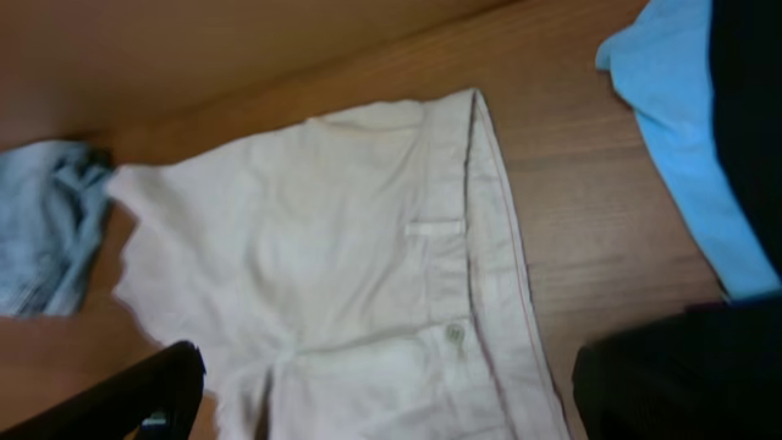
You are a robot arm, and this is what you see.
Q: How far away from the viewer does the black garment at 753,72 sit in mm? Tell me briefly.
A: The camera is 283 mm from the black garment at 753,72.
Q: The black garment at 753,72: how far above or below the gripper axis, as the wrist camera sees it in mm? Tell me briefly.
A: Around 49 mm up, I think.
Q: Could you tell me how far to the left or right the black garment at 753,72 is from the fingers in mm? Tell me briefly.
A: Probably 262 mm to the right.
